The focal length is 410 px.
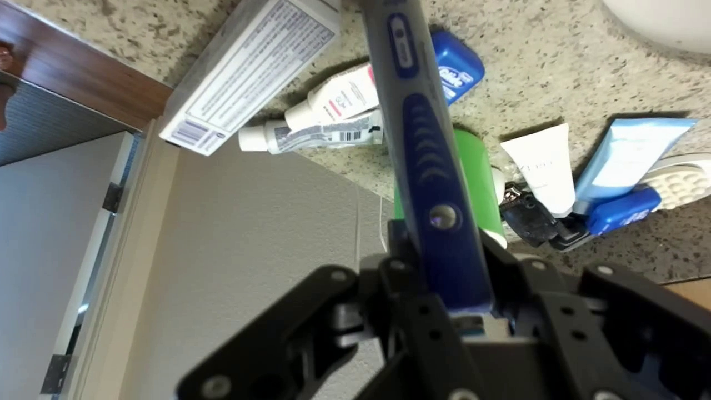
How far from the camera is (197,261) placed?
1.224m

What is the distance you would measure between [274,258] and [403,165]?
32.25 inches

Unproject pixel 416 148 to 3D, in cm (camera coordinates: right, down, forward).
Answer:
(2.1, -1.9, 14.5)

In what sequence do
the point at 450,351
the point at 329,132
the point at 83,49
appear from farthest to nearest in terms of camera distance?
the point at 83,49, the point at 329,132, the point at 450,351

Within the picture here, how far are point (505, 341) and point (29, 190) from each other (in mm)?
2350

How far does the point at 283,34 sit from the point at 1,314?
199.5 centimetres

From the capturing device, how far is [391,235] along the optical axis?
155 millimetres

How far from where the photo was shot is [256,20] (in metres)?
0.179

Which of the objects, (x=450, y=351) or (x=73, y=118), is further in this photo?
(x=73, y=118)

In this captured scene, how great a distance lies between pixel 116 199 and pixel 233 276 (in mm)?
878

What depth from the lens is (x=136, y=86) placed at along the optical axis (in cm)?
149.4

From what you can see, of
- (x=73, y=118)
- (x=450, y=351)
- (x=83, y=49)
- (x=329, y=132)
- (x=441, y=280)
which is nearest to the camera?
(x=450, y=351)

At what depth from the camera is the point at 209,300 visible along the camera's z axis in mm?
1081

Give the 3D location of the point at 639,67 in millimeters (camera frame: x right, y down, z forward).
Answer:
(163, -77, 236)

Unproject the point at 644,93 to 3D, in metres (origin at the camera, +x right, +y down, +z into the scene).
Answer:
(0.180, -0.068, 0.257)

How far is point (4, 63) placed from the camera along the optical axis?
1361 mm

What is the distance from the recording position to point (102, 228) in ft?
5.043

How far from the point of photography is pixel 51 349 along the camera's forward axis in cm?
134.5

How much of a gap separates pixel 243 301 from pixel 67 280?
923 millimetres

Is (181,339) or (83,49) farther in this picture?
(83,49)

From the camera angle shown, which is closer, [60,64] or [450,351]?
[450,351]

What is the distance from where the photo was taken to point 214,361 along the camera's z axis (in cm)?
8.7

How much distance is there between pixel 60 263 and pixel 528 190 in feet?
5.706
